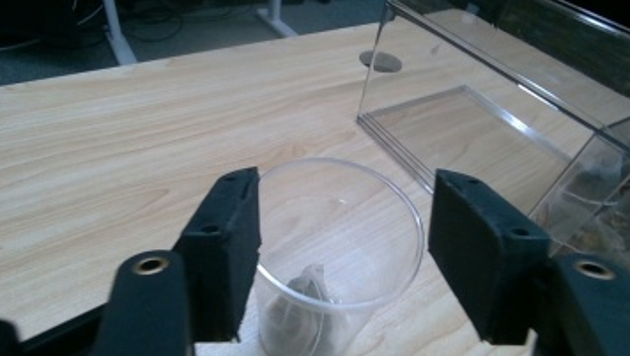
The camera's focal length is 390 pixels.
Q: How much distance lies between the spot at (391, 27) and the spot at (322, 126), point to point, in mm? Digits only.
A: 99
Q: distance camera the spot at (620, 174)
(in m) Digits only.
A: 0.186
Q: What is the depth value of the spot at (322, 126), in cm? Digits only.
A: 33.5
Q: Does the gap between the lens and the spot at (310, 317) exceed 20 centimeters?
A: no
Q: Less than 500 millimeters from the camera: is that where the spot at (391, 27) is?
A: yes
